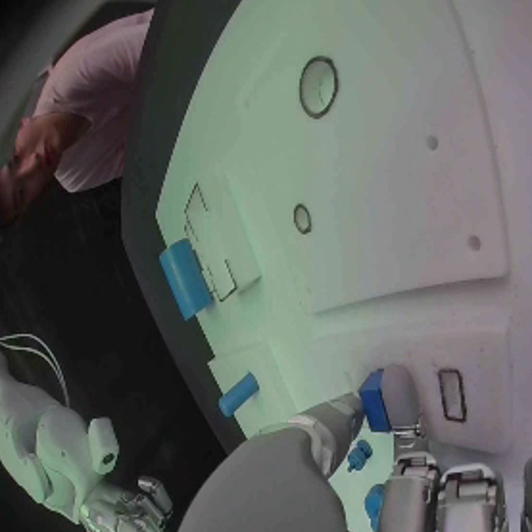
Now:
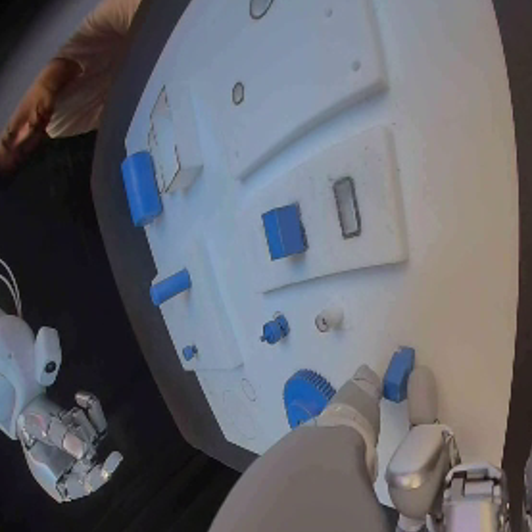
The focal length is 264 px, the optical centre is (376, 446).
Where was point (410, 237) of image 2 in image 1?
[513, 430]
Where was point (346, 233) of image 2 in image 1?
[449, 416]
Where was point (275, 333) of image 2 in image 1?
[359, 460]
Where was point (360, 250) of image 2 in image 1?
[462, 434]
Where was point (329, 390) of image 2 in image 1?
hidden
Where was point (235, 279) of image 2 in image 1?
[310, 396]
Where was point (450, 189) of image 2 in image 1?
out of view
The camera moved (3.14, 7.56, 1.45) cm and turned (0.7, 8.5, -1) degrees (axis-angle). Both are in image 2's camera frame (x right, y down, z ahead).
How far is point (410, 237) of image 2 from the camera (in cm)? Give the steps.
In image 1: (513, 430)
Lens distortion: too large to triangulate
Depth ≈ 10.9 cm
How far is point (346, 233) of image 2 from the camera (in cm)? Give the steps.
In image 1: (449, 416)
Lens distortion: too large to triangulate
Depth ≈ 11.5 cm
